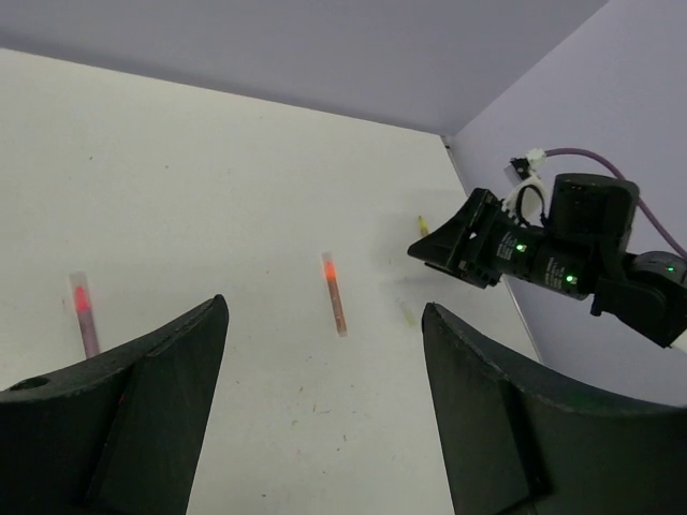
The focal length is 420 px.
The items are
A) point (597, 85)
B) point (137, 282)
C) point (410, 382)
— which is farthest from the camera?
point (597, 85)

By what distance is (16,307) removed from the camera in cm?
37.7

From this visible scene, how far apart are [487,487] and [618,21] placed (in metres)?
0.890

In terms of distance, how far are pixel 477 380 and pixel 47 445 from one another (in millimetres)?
80

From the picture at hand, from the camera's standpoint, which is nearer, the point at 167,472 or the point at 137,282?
the point at 167,472

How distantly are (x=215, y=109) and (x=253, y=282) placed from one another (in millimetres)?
269

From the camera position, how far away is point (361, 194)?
0.702m

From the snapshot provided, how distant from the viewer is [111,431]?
0.252ft

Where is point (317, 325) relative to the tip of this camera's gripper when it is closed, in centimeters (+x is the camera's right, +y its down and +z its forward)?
(-2.6, 6.7, 39.7)

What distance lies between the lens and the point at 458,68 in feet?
2.490

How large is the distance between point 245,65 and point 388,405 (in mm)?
518

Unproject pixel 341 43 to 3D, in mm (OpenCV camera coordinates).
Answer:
(0, -325, 624)

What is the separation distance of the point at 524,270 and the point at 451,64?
46.7 centimetres

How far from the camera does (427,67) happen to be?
73.1 centimetres

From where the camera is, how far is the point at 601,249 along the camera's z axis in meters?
0.385

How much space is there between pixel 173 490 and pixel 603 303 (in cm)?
39.0

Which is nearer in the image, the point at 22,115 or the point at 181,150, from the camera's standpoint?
the point at 22,115

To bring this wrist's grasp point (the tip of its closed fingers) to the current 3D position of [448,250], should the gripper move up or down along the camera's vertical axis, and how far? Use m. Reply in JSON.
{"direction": "up", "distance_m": 0.029}

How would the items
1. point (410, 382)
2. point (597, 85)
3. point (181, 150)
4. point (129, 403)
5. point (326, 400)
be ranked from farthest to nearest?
point (597, 85)
point (410, 382)
point (181, 150)
point (326, 400)
point (129, 403)

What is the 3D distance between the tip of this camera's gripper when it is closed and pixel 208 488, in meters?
0.344

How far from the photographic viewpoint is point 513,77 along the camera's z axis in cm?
83.8

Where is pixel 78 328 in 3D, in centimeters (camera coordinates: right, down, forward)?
(-25.1, 6.5, 39.7)

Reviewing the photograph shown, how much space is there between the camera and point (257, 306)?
51.0 centimetres

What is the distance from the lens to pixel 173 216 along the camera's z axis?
50.0cm

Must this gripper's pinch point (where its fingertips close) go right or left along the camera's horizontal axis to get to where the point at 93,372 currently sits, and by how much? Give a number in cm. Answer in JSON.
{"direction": "left", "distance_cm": 4.3}

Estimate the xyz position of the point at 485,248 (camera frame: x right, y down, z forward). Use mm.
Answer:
(162, -13, 472)
